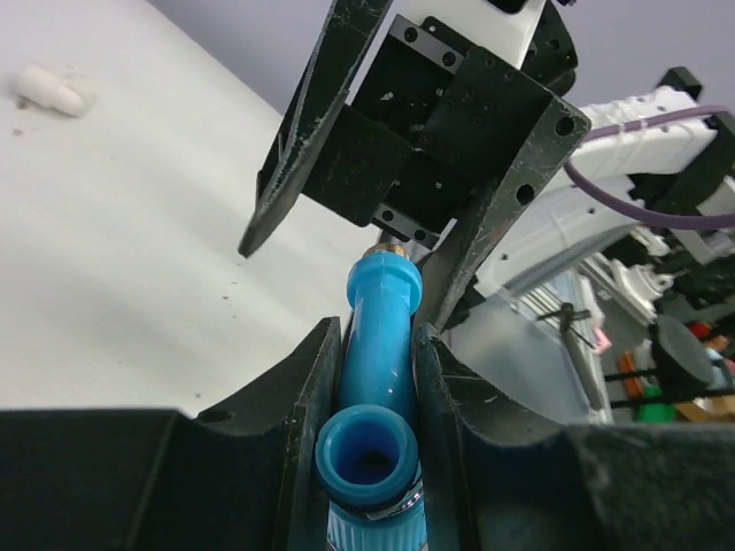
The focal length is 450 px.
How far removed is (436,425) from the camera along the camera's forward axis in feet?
0.23

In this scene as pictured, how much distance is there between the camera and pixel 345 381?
117mm

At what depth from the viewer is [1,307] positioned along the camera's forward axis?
0.34m

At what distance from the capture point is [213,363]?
432 millimetres

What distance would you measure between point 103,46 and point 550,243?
1.958ft

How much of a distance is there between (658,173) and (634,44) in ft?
1.06

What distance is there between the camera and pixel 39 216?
39.9 centimetres

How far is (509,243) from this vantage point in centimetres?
49.2

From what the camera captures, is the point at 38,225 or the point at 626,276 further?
the point at 626,276

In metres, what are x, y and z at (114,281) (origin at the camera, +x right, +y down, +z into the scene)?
(-0.240, 0.005, 0.411)

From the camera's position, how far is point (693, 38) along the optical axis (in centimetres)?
60.8

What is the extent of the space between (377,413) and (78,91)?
0.53 m

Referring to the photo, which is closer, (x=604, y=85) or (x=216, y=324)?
(x=216, y=324)

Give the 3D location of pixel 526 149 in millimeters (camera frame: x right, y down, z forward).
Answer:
(64, -52, 185)

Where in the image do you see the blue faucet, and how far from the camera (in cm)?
[379,327], 13.1 cm

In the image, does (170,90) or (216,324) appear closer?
(216,324)

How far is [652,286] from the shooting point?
145.2 cm

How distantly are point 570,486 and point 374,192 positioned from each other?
195 millimetres
